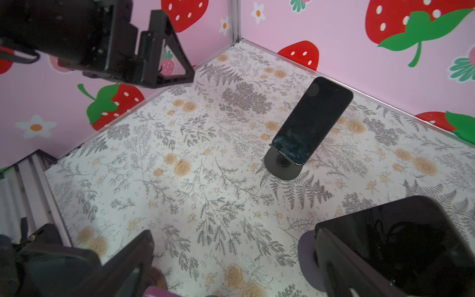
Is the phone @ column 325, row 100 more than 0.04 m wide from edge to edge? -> yes
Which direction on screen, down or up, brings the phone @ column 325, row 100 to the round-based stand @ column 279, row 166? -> down
